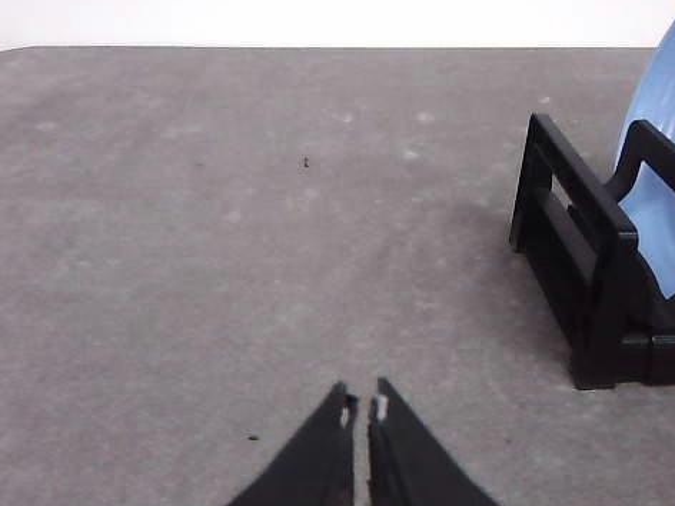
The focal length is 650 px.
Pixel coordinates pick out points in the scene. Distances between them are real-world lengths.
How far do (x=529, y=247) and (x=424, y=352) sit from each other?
10.3cm

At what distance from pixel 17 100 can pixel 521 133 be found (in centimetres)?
45.5

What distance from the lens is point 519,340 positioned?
32.6cm

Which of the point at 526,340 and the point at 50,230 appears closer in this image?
the point at 526,340

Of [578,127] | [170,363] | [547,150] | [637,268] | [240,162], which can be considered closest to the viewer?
[637,268]

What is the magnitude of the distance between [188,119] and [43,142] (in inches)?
4.55

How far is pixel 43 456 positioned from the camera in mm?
274

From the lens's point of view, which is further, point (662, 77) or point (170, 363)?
point (662, 77)

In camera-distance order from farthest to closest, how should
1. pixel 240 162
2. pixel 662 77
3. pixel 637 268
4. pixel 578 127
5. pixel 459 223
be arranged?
pixel 578 127, pixel 240 162, pixel 459 223, pixel 662 77, pixel 637 268

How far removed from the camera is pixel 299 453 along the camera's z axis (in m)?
0.094

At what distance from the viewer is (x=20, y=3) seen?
72.2cm

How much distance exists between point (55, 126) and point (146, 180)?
0.143m

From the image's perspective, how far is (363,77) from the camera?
2.141 feet

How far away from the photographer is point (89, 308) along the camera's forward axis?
354mm

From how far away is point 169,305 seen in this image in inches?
13.97

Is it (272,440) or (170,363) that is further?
(170,363)

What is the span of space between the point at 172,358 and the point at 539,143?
22.2 centimetres

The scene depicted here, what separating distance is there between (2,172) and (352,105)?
0.290 meters

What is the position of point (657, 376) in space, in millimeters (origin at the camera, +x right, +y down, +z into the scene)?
(144, 56, 289)

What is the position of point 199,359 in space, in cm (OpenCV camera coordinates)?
(-6.7, 5.2, 31.9)

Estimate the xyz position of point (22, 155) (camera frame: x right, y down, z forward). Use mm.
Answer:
(-243, -76, 514)

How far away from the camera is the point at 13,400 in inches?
11.83

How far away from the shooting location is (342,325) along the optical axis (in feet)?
1.110
